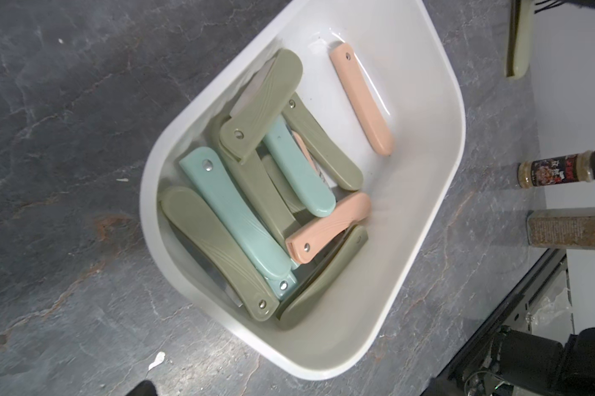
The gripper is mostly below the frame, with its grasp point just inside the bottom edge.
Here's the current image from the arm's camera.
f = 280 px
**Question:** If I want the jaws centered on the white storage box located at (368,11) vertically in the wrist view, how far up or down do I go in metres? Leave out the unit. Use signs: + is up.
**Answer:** +0.132

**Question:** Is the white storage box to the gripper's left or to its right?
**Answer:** right

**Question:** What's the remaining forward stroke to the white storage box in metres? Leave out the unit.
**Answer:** 0.206

